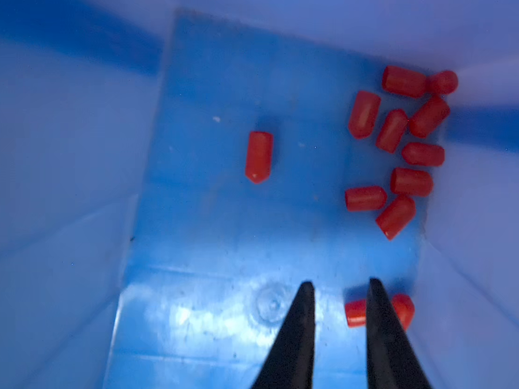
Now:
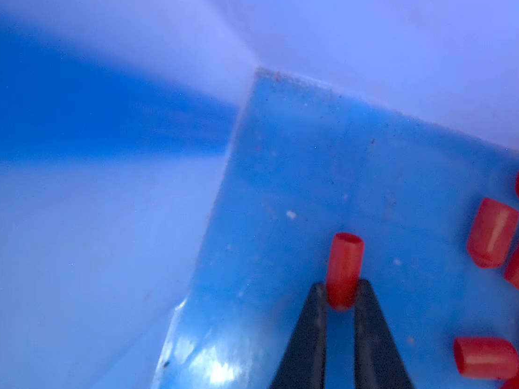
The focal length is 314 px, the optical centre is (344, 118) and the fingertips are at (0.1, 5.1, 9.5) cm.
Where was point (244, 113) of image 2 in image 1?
[170, 43]
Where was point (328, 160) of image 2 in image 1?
[240, 75]
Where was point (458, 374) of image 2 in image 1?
[347, 211]
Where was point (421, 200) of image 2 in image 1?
[313, 98]
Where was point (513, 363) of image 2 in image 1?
[381, 198]
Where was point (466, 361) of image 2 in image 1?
[351, 201]
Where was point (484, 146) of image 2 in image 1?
[357, 55]
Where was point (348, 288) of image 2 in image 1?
[264, 166]
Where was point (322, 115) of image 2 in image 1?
[233, 41]
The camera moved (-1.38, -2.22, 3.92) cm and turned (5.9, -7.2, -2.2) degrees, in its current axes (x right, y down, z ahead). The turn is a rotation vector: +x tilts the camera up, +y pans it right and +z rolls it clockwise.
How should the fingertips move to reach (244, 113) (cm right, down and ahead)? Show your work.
Match in image 1: (170, 43)
Lens distortion: small, but non-square pixels can throw off triangulation
Depth ~ 10.6 cm
Right of the camera = (x - centre x) * depth / focal length = (244 - 344) * 10.6 / 314 = -3.4 cm
Down from the camera = (y - centre y) * depth / focal length = (113 - 118) * 10.6 / 314 = -0.2 cm
From the fingertips = (right, down, depth) - fingertips = (-3.4, -0.2, 10.6) - (0.1, 5.1, 9.5) = (-3.5, -5.3, 1.1) cm
Between the fingers? no
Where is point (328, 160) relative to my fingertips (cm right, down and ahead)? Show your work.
Match in image 1: (240, 75)
Lens distortion: small, but non-square pixels can throw off triangulation
Depth ~ 10.6 cm
Right of the camera = (x - centre x) * depth / focal length = (328 - 344) * 10.6 / 314 = -0.5 cm
Down from the camera = (y - centre y) * depth / focal length = (160 - 118) * 10.6 / 314 = 1.4 cm
From the fingertips = (right, down, depth) - fingertips = (-0.5, 1.4, 10.6) - (0.1, 5.1, 9.5) = (-0.6, -3.7, 1.1) cm
Between the fingers? no
